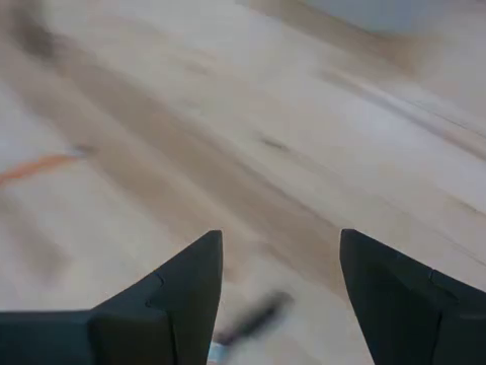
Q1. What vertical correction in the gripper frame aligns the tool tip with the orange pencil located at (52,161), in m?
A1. 0.035m down

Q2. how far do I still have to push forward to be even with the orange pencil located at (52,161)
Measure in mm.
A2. 210mm

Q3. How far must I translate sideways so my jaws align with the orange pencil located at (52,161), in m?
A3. 0.204m left

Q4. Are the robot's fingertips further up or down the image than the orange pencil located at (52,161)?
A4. down

